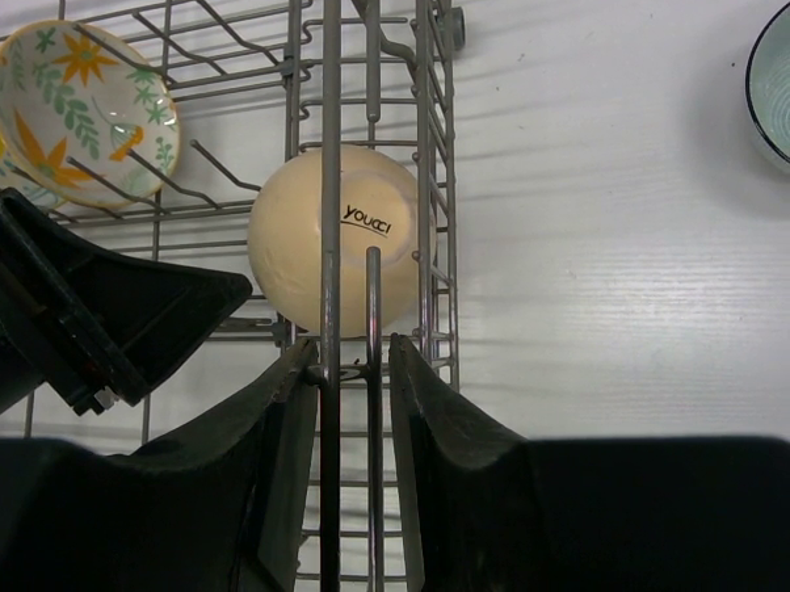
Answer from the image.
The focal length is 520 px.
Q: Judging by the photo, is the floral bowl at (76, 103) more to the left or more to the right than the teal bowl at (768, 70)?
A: Left
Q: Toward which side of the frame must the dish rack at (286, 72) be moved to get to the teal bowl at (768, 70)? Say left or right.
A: Right
